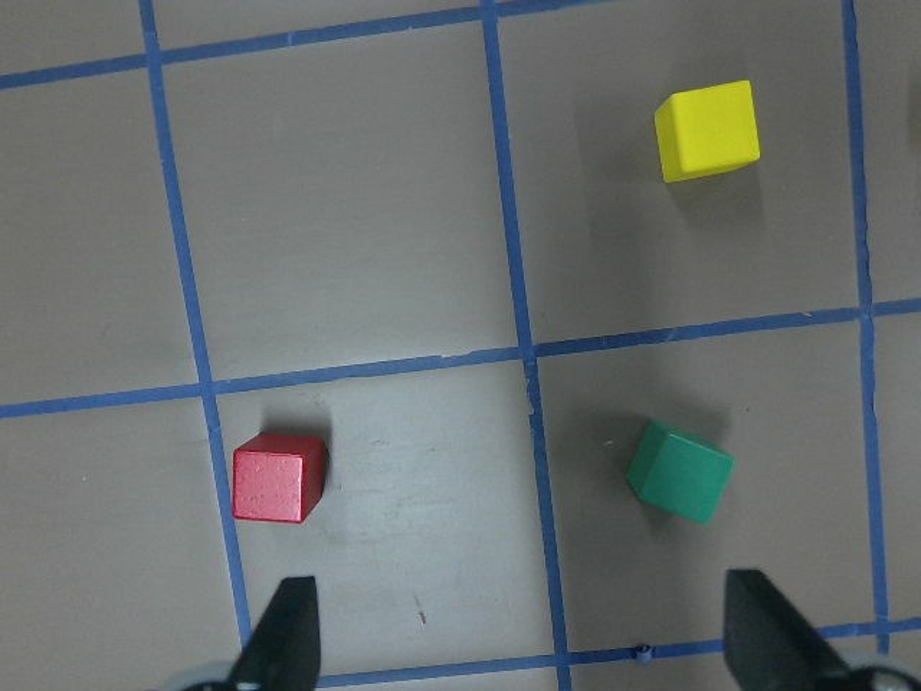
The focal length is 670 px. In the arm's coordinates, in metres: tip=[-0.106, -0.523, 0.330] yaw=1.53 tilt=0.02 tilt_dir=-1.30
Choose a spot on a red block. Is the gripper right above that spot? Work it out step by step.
Red block: at (279, 468)
Where the gripper would land: (493, 372)
Gap right in the image ≈ -0.147 m
Gap up in the image ≈ -0.056 m
Image right, in the arm's axes = (cos(yaw), sin(yaw)) = (cos(1.53), sin(1.53)) = (0.041, 0.999)
Image up, in the arm's axes = (-sin(yaw), cos(yaw)) = (-0.999, 0.041)
Move = gap right · image right + gap up · image up = -0.147 · (0.041, 0.999) + (-0.056) · (-0.999, 0.041) = (0.050, -0.149) m
Target = tip + move = (-0.106, -0.523) + (0.050, -0.149) = (-0.056, -0.672) m
Distance to move = √(0.050² + (-0.149)²) = 0.157 m
Lined up (within 0.02 m)? 0.157 ≥ 0.02, so no
